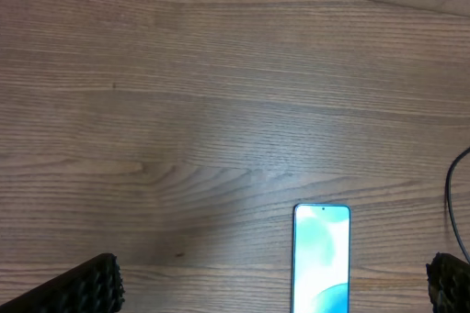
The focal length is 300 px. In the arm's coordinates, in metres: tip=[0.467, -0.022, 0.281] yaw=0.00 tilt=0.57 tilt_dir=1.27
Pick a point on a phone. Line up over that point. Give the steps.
Phone: at (319, 304)
Spot straight below the gripper: (223, 211)
Offset right in the picture ~ 0.122 m
Offset up in the picture ~ -0.117 m
Picture right, in the arm's axes = (cos(yaw), sin(yaw)) = (cos(0.00), sin(0.00)) = (1.000, 0.000)
Picture up, in the arm's axes = (-sin(yaw), cos(yaw)) = (0.000, 1.000)
Move = offset right * picture right + offset up * picture up = 0.122 * (1.000, 0.000) + (-0.117) * (0.000, 1.000) = (0.122, -0.117) m
Target = tip + move = (0.467, -0.022) + (0.122, -0.117) = (0.589, -0.139) m
Distance to move = sqrt(0.122**2 + (-0.117)**2) = 0.169 m
Lined up before the move (within 0.02 m)? 0.169 >= 0.02, so no
